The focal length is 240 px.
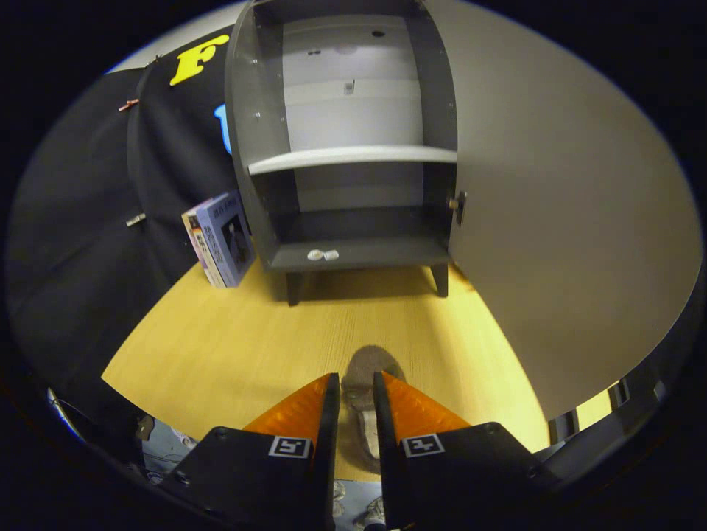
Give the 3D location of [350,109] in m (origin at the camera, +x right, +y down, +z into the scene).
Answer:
(-0.008, -0.456, 0.492)

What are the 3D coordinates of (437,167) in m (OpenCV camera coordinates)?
(0.183, -0.247, 0.468)

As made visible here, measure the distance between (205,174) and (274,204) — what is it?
55.9 centimetres

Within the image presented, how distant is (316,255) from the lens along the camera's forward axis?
45.0 centimetres

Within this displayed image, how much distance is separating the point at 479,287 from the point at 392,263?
16.0cm

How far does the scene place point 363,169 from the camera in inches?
24.07

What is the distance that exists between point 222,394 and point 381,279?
439 mm

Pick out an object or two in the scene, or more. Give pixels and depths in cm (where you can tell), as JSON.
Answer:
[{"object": "wooden floor", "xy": [227, 347], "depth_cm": 40.5}, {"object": "shoe", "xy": [367, 384]}]

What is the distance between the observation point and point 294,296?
0.506m

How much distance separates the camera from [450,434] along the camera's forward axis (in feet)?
0.193

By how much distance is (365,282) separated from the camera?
0.554m

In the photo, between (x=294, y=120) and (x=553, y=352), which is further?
(x=294, y=120)

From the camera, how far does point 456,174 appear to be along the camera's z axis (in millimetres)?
364

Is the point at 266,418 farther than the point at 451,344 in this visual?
No

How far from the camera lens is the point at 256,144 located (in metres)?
0.361

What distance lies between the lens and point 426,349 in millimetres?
377

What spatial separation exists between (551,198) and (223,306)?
63.7 cm

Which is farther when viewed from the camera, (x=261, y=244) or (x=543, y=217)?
(x=261, y=244)
